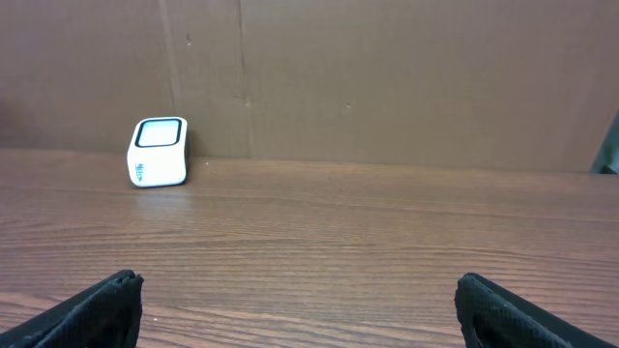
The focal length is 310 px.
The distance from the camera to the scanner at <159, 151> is 51.5 centimeters.
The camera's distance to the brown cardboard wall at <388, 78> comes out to 55.6 centimeters.
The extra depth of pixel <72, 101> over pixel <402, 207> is 15.8 centimeters.
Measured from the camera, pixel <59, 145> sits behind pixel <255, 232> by 26.7 centimeters.
